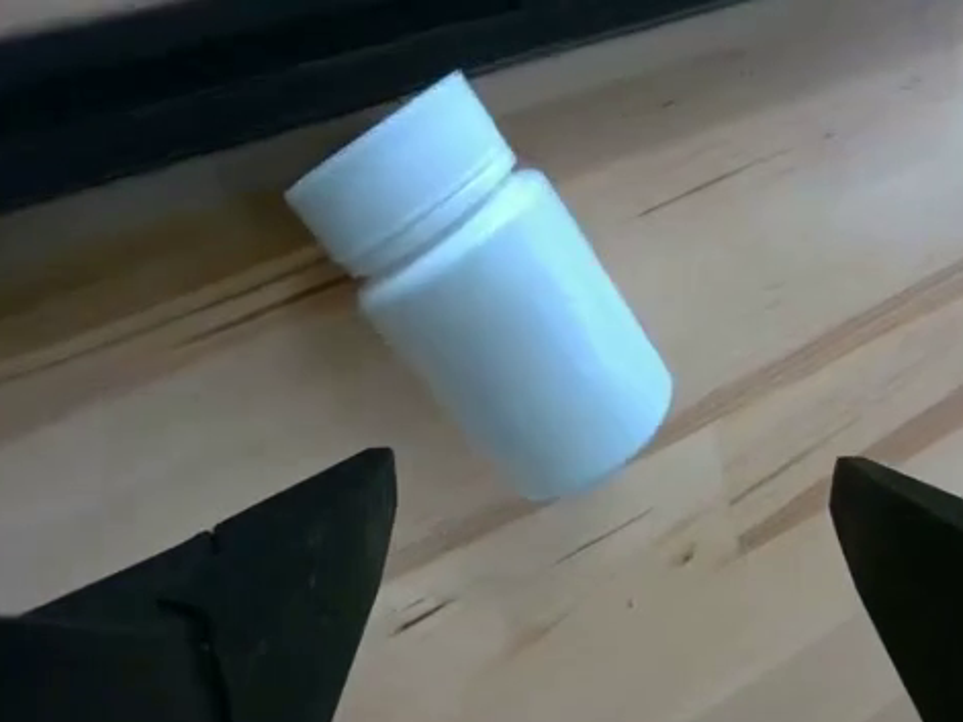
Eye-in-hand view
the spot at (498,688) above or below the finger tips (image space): below
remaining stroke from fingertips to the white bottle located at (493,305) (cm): 0.9
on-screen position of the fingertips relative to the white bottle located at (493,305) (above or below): below
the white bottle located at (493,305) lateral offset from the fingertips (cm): left: 2.2
